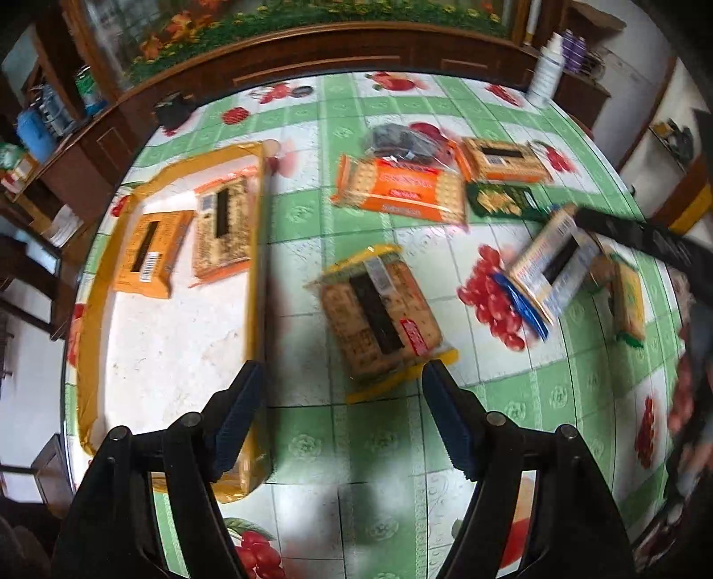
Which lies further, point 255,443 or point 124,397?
point 124,397

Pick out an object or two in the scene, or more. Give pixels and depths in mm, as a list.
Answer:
- orange box (504,161): 228 mm
- yellow-rimmed tray (256,250): 173 mm
- orange cracker pack (401,189): 213 mm
- dark bag (401,138): 225 mm
- green pack (504,201): 217 mm
- brown cracker pack (383,321): 171 mm

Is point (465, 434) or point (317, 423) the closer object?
point (465, 434)

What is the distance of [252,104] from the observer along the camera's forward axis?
335 millimetres

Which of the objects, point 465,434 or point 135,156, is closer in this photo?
point 465,434

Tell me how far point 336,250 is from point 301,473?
16.8 cm

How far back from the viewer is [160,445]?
0.06 meters

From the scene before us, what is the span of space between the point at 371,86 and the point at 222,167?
0.27 meters

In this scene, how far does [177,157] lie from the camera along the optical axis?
0.30 meters

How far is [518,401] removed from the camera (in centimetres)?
15.7

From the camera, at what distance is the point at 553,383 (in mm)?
158

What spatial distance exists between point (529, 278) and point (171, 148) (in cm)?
47.1

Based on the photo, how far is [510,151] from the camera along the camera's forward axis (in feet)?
0.77

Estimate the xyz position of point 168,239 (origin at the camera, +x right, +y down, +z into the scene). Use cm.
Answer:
(-15.9, -4.8, 21.0)

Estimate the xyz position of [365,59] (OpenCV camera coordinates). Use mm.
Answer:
(83, -882, 759)

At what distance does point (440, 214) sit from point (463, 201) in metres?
0.03

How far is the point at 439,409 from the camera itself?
91mm

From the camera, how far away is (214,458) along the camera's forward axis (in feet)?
0.20
